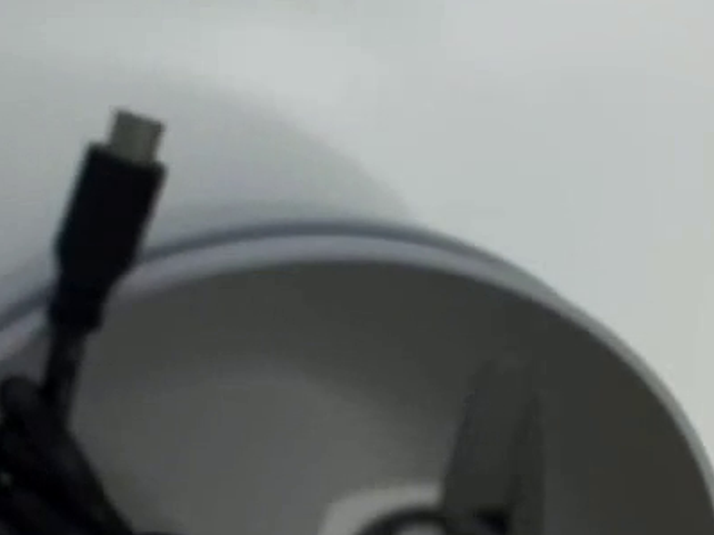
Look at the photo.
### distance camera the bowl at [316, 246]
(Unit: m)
0.215 m

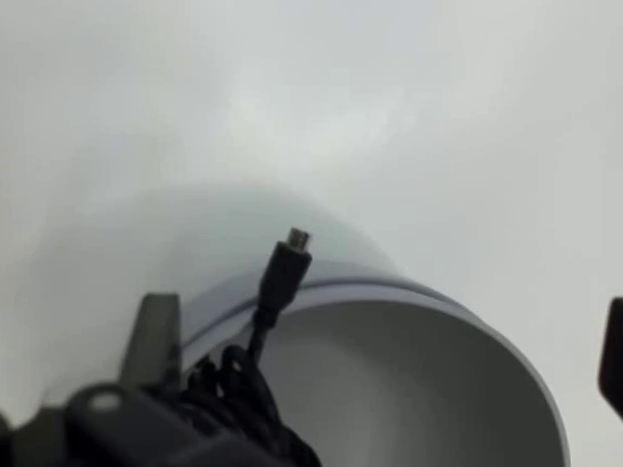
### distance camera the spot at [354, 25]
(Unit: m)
0.311 m

